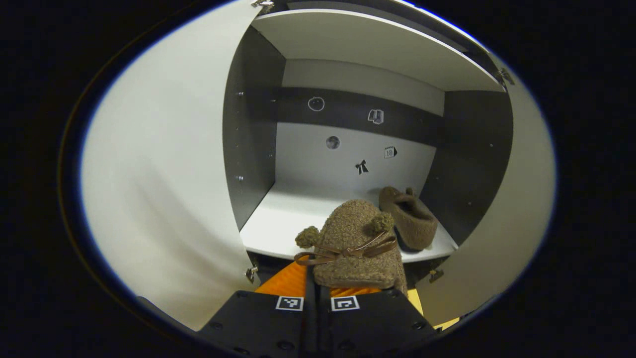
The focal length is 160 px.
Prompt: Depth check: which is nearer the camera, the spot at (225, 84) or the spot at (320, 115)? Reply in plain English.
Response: For the spot at (225, 84) versus the spot at (320, 115), closer to the camera is the spot at (225, 84).

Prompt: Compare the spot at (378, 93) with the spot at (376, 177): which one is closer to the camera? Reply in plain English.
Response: Weighing the spot at (378, 93) against the spot at (376, 177) for camera distance, the nearer is the spot at (378, 93).

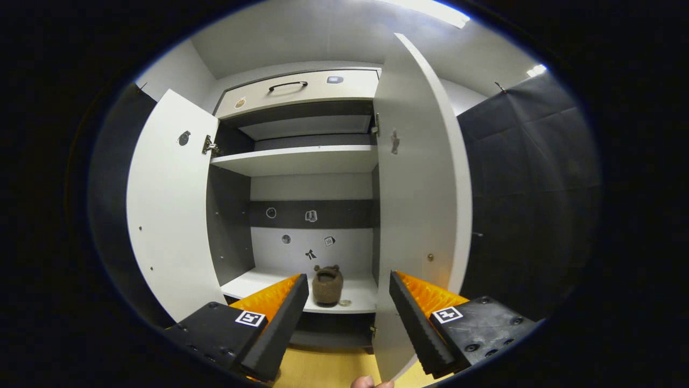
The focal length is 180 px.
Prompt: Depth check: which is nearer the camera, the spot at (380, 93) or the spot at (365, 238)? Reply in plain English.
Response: For the spot at (380, 93) versus the spot at (365, 238), closer to the camera is the spot at (380, 93).

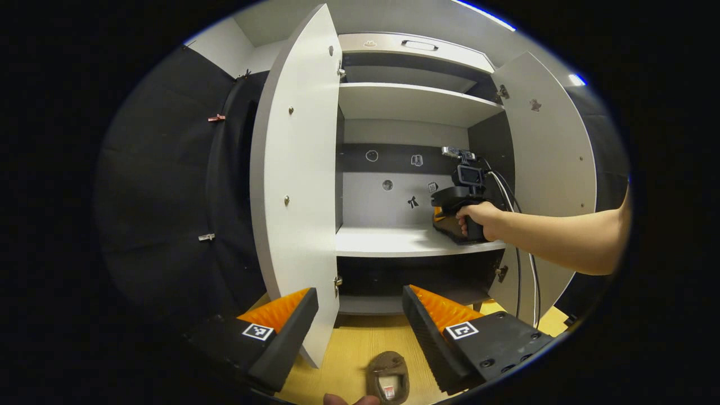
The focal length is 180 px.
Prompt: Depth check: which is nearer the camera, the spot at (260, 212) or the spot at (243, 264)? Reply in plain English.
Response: For the spot at (260, 212) versus the spot at (243, 264), closer to the camera is the spot at (260, 212).

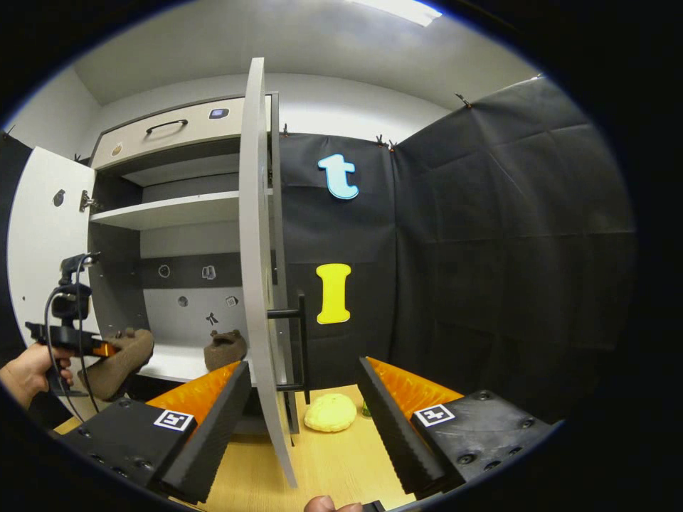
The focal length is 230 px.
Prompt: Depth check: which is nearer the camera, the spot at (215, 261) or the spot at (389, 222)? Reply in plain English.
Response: For the spot at (215, 261) versus the spot at (389, 222), closer to the camera is the spot at (215, 261).

